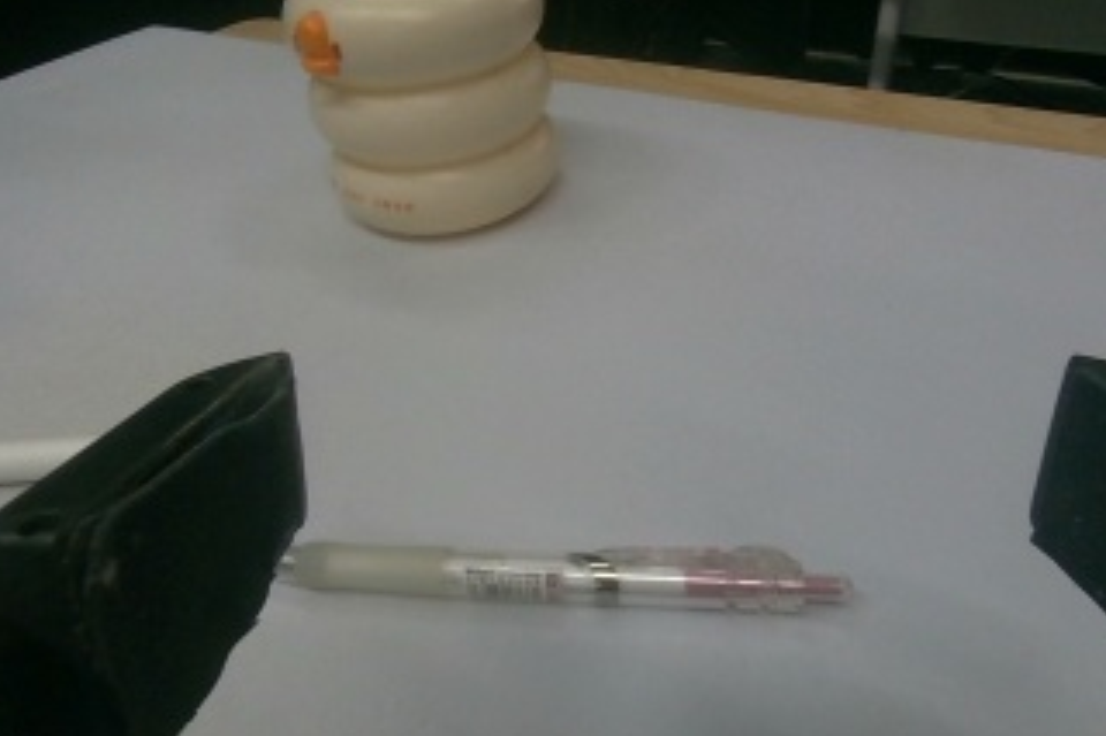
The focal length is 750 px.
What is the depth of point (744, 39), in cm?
191.5
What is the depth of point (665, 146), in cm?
37.4
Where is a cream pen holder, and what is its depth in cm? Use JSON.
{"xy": [416, 15], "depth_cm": 26.2}
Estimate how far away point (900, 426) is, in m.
0.22
